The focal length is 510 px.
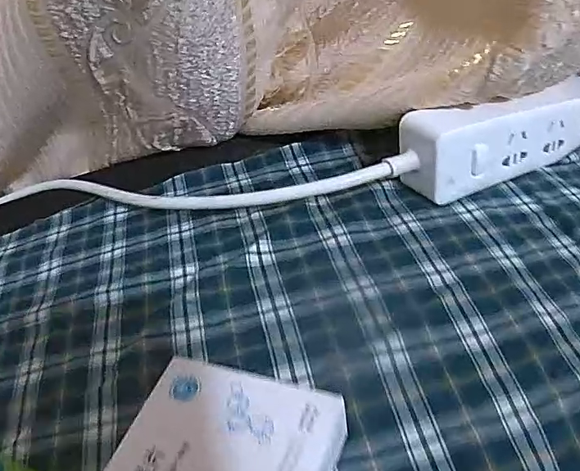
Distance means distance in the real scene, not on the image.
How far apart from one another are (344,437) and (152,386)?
0.079 m

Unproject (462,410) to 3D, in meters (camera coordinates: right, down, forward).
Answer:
(0.062, 0.057, 0.162)

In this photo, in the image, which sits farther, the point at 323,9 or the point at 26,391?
the point at 323,9

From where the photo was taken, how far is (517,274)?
0.216m

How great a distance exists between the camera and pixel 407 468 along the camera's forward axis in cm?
14.7

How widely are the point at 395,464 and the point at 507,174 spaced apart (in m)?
0.196

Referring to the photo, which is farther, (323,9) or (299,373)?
(323,9)

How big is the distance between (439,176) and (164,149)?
0.171 m

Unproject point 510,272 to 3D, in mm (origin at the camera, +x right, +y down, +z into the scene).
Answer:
(102, 11, 218)

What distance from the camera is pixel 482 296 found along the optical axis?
0.678 ft

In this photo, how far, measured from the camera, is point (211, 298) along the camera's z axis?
221 mm

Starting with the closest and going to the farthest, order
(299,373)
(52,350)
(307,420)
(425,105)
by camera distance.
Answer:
(307,420)
(299,373)
(52,350)
(425,105)

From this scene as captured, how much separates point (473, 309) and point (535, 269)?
0.151ft

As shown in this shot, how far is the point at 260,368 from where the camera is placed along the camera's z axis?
7.34 inches

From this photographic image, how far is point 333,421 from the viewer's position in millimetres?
142

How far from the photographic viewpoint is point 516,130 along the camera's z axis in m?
0.266

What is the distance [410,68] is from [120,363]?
0.727 feet

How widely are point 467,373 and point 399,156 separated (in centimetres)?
12.3

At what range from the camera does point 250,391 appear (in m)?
0.153

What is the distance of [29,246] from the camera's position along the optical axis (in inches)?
11.16

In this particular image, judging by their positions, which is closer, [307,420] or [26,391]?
[307,420]

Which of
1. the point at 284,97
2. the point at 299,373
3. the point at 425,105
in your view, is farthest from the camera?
the point at 284,97

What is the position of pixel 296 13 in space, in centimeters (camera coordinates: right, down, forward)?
(1.0, -14.1, 29.7)
